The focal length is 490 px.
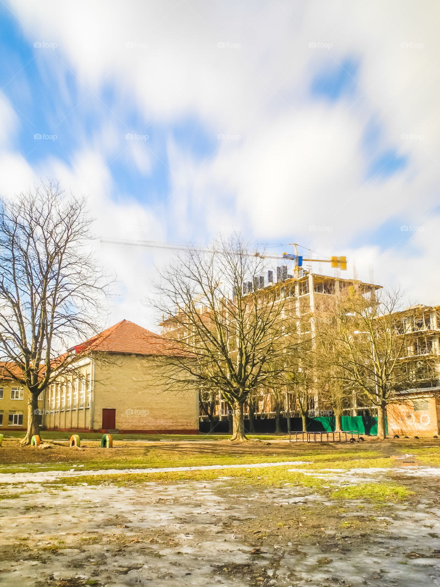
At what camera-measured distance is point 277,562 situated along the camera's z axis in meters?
4.48

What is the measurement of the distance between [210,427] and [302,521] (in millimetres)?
59030

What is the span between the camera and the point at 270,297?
1207 inches

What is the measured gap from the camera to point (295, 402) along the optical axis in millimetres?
54844

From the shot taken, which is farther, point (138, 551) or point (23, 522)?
point (23, 522)

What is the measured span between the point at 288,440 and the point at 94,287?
1786 cm

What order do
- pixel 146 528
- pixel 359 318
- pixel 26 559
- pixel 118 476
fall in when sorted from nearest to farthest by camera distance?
pixel 26 559
pixel 146 528
pixel 118 476
pixel 359 318

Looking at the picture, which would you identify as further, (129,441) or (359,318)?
(359,318)

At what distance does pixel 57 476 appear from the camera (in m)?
11.9

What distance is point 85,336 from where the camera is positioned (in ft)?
79.7

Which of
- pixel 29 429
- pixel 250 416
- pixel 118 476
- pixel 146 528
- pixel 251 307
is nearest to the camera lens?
pixel 146 528

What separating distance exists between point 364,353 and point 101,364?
20.2m

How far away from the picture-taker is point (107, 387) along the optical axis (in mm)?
41250

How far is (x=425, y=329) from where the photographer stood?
36875mm

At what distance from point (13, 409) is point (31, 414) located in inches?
1851

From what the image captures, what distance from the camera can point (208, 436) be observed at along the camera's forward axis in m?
37.5

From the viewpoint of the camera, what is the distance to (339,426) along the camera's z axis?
4347 cm

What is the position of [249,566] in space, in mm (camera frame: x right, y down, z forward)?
(257, 2410, 4328)

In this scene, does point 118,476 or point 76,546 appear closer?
point 76,546

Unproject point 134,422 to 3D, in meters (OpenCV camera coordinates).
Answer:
(-7.30, 10.98, 41.88)

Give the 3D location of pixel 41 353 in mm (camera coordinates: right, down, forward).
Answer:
(-8757, 2949, 23984)

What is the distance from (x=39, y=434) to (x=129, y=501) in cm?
1972

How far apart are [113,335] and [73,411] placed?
8333mm
